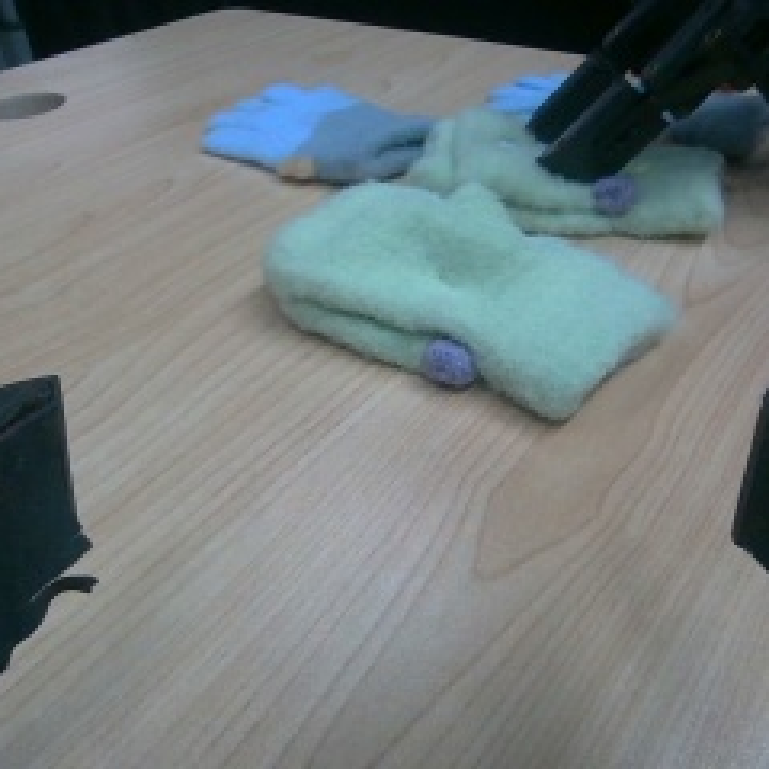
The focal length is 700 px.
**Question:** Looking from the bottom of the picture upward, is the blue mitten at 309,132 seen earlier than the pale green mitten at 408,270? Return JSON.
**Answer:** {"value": "no"}

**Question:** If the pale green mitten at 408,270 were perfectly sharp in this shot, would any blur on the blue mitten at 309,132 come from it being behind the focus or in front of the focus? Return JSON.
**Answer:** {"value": "behind the focus"}

